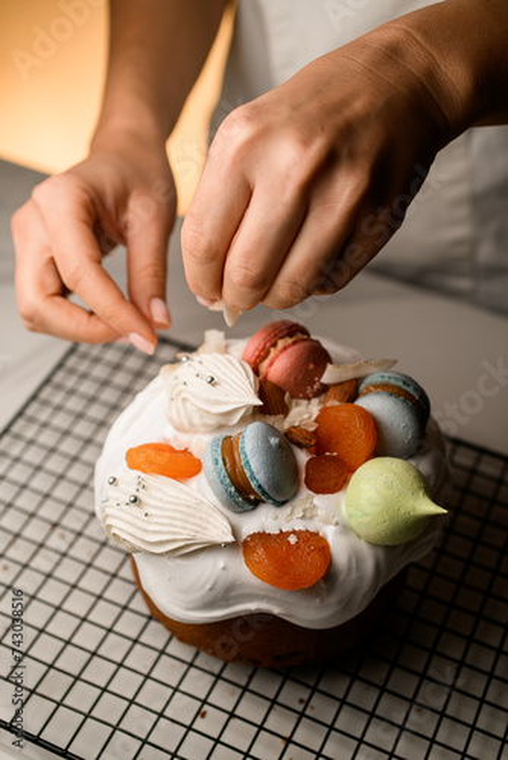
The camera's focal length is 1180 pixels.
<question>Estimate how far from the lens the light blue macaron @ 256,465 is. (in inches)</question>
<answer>20.5 inches</answer>
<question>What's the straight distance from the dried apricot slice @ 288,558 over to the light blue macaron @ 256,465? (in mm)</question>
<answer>45 millimeters</answer>
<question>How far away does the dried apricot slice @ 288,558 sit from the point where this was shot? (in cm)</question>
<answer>52.8 centimeters</answer>
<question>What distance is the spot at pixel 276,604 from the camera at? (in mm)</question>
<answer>546 millimeters</answer>
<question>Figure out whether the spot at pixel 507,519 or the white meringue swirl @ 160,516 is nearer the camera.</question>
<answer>the white meringue swirl @ 160,516</answer>
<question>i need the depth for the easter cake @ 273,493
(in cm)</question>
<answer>52.8 centimeters</answer>
